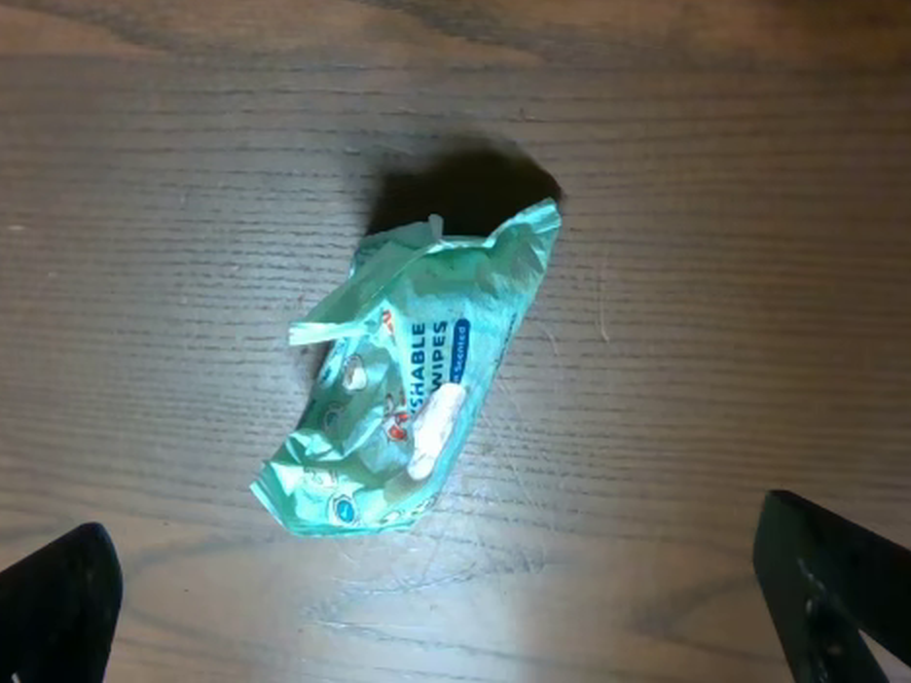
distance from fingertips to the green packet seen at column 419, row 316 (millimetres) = 71
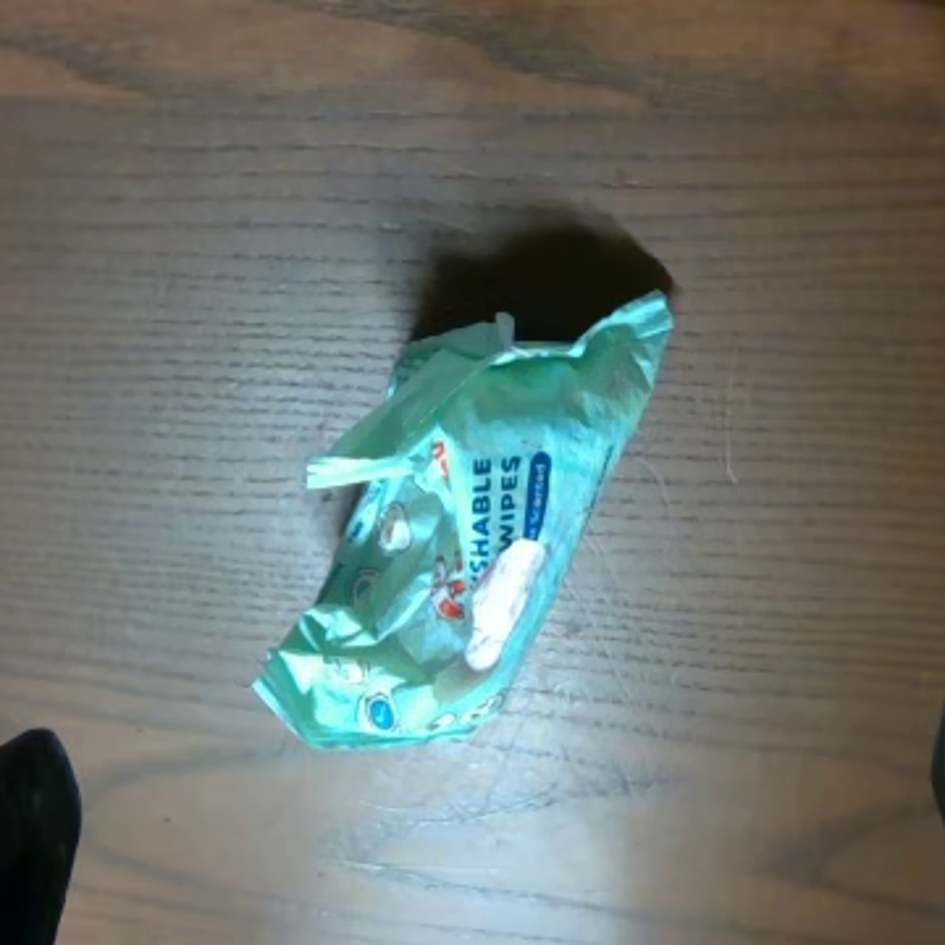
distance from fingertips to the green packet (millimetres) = 71
